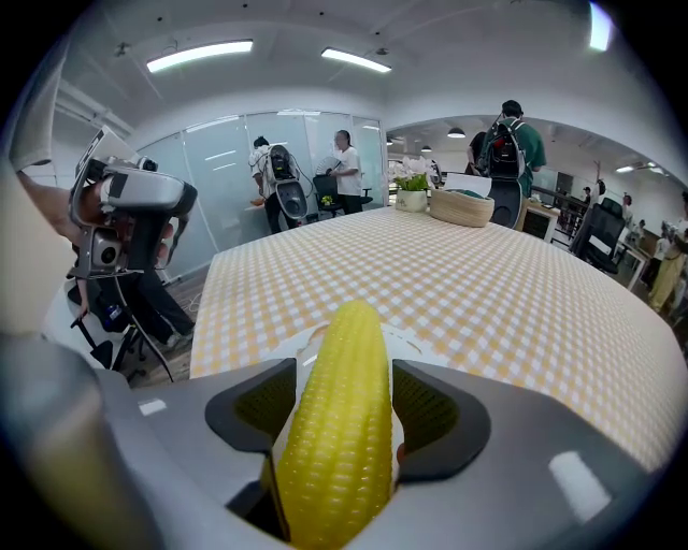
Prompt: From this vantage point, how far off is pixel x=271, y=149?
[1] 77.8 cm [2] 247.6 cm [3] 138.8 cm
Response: 3

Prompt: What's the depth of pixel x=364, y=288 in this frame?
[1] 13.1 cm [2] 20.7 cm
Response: 2

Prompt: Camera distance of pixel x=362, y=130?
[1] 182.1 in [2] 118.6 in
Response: 2

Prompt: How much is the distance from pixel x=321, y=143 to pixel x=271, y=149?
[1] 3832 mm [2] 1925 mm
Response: 2

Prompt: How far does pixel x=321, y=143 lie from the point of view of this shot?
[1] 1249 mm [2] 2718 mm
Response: 2

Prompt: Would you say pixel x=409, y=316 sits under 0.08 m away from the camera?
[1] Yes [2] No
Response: 2

